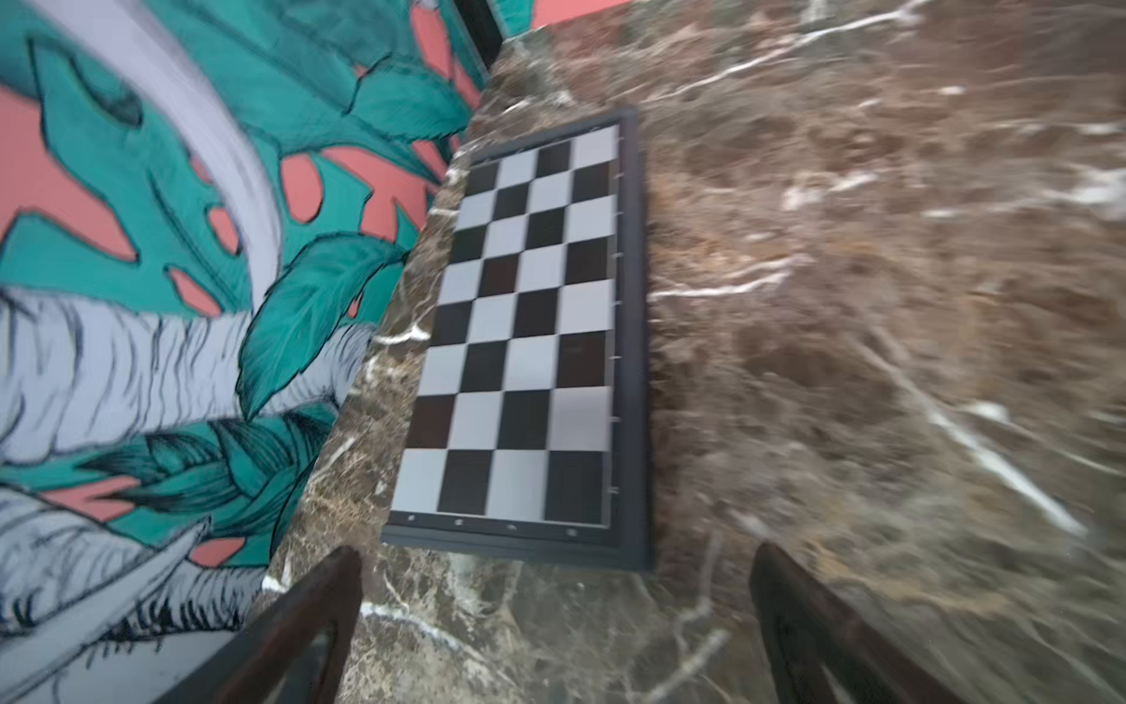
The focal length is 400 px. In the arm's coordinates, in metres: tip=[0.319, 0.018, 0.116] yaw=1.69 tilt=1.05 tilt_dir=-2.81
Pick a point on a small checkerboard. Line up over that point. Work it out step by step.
Small checkerboard: at (514, 436)
Where the gripper would land: (613, 575)
Offset right in the picture: about -0.044 m
Offset up in the picture: about 0.055 m
Picture right, in the arm's axes = (cos(yaw), sin(yaw)) = (cos(1.69), sin(1.69)) = (-0.119, 0.993)
Picture up, in the arm's axes = (-sin(yaw), cos(yaw)) = (-0.993, -0.119)
Move = offset right * picture right + offset up * picture up = -0.044 * (-0.119, 0.993) + 0.055 * (-0.993, -0.119) = (-0.049, -0.050) m
New position = tip + move = (0.319, 0.018) + (-0.049, -0.050) = (0.270, -0.032) m
Distance to move = sqrt((-0.049)^2 + (-0.050)^2) = 0.070 m
Lined up before the move (within 0.02 m)? 0.070 >= 0.02, so no
